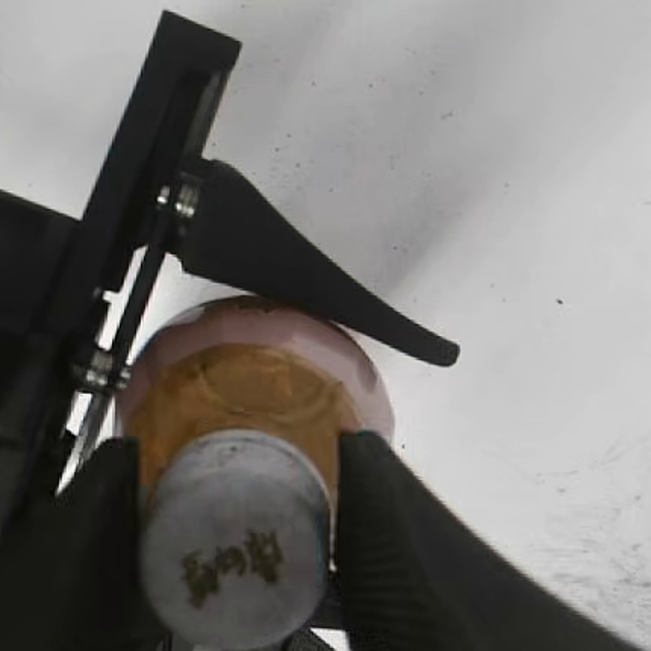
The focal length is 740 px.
### What's the fingertip-to-target distance if the target is the cap located at <236, 559>?
Options: 0.116 m | 0.017 m | 0.061 m | 0.032 m
0.017 m

